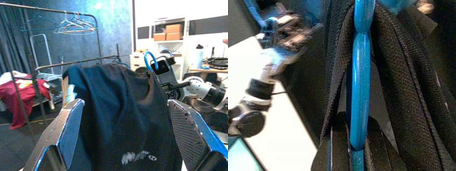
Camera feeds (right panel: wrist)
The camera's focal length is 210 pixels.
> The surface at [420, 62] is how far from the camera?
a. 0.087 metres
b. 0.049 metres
a.
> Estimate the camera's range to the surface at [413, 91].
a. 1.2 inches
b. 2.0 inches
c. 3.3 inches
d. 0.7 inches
c.
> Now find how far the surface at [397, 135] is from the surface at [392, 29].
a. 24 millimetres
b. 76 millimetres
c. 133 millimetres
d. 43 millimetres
d.
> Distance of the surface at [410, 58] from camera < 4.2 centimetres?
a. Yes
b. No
b.
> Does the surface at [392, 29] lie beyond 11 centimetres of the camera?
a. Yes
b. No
b.
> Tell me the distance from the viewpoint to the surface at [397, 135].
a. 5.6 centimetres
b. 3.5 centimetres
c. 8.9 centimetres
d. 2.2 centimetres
c.
